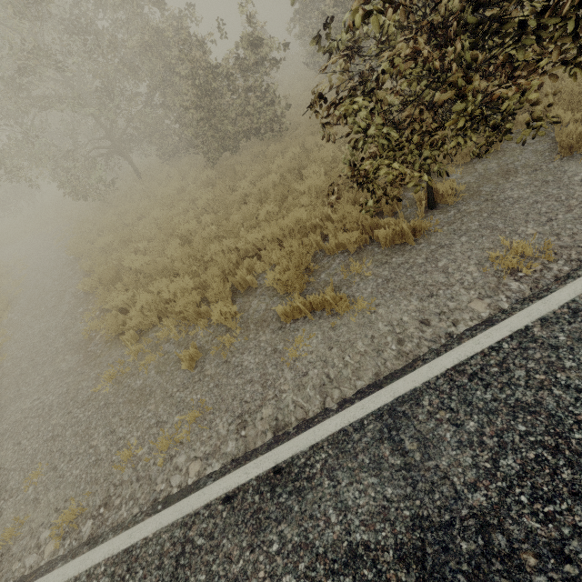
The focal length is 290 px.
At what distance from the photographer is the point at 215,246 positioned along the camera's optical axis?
6824mm

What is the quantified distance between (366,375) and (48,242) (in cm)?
2039

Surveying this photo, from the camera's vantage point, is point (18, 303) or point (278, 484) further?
point (18, 303)

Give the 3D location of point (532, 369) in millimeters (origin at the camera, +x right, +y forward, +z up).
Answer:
(2251, 2713, -733)

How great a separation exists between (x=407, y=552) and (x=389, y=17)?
387 centimetres

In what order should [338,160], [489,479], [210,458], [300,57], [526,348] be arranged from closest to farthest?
[489,479] → [526,348] → [210,458] → [338,160] → [300,57]

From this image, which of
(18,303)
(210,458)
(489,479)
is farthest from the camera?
(18,303)

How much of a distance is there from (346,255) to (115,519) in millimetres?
4881

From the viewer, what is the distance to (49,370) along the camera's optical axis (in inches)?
269

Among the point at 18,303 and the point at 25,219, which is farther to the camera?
the point at 25,219

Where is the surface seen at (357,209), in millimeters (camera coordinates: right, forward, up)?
(1271, 5535, 1548)

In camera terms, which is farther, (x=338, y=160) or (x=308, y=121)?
(x=308, y=121)

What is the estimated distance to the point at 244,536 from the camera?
267 centimetres

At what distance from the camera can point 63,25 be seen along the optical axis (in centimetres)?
1250

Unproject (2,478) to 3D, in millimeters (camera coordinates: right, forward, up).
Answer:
(-4639, 4676, -3017)

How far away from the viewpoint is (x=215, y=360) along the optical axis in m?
4.67

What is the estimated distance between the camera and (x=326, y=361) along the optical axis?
386 cm

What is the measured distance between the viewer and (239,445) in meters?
3.49

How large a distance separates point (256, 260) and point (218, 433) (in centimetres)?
366

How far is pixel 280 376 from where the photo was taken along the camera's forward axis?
398cm

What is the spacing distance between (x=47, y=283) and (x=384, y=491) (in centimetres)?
1396

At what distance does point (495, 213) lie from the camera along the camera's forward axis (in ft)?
14.9

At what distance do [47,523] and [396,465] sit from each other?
14.8ft
